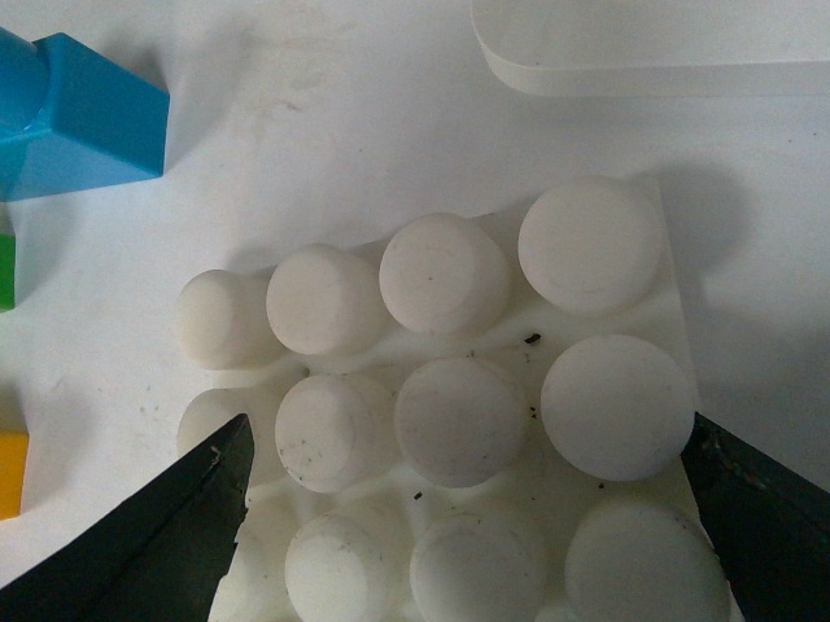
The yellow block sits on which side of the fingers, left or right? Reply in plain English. I'm going with left.
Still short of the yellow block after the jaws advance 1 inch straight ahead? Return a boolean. true
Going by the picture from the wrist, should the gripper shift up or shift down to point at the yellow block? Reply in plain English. Down, in the image.
